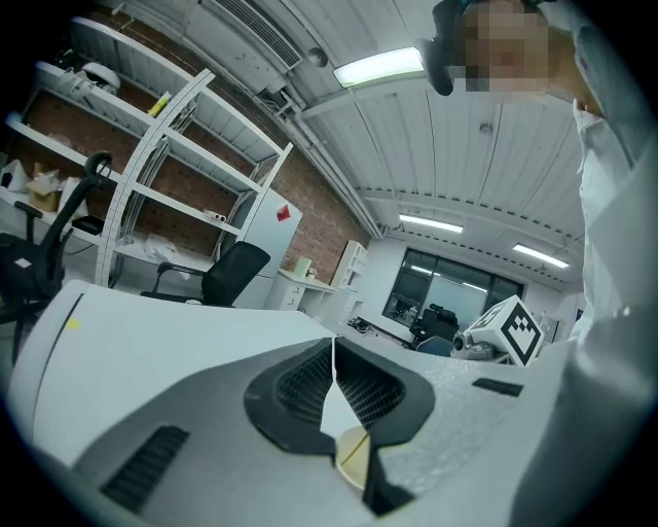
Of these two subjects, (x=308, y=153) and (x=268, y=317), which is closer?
(x=268, y=317)

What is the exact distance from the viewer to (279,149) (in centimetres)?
125.6

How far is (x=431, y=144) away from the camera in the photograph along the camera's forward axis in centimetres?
146.3

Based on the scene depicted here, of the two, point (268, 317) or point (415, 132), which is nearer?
point (268, 317)

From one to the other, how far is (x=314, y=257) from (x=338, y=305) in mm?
1181

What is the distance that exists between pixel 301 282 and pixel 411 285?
3507 millimetres

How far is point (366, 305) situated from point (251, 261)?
4.181 m

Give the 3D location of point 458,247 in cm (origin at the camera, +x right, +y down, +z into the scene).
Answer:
(346.2, -37.0, 352.9)

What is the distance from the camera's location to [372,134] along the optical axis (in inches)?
67.67

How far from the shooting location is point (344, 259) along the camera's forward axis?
3796mm

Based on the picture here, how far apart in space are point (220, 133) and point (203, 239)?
3.897 ft

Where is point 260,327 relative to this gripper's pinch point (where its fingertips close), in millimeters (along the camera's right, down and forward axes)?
(-221, 152, 326)

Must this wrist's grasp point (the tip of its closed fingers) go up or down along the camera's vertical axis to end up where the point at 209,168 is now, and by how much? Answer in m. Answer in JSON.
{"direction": "up", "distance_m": 0.922}

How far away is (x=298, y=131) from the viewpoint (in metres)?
1.685

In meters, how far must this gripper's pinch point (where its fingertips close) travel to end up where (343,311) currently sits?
3.359

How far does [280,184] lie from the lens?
2081 millimetres

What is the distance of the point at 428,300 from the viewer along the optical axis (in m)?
3.896

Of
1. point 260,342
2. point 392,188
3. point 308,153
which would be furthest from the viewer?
point 392,188

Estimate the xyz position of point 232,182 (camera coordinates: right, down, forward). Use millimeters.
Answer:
(-988, -799, 1339)

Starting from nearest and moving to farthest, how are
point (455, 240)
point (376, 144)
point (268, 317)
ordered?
point (268, 317)
point (376, 144)
point (455, 240)

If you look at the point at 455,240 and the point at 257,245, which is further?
the point at 455,240

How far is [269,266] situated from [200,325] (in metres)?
1.397

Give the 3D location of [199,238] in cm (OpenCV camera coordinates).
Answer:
(-147.4, -26.0, 146.0)

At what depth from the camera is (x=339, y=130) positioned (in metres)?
1.883

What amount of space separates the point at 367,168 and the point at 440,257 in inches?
132.14

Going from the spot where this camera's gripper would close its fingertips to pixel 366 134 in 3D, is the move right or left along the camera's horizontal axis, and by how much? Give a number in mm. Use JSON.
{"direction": "right", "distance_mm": 496}

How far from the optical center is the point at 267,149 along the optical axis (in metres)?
1.313
